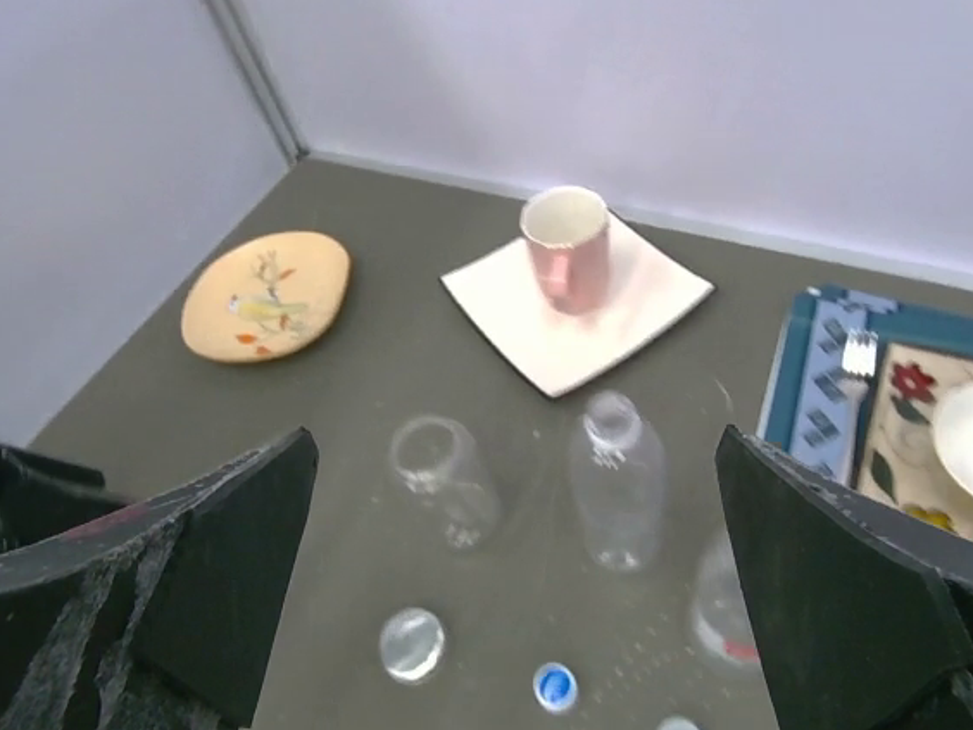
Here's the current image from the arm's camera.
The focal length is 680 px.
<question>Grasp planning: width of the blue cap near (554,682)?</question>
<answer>That'd be about 32 millimeters.</answer>
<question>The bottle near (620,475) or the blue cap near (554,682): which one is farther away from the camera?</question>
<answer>The blue cap sits farther back.</answer>
